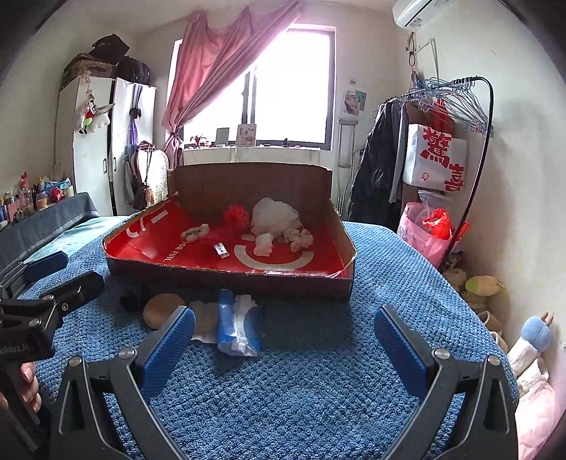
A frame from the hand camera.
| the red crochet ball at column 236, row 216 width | 5.5 cm. |
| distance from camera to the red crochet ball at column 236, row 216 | 39.6 cm. |
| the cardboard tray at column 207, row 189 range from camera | 45.3 cm. |
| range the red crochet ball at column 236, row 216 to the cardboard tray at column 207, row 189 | 12.4 cm. |
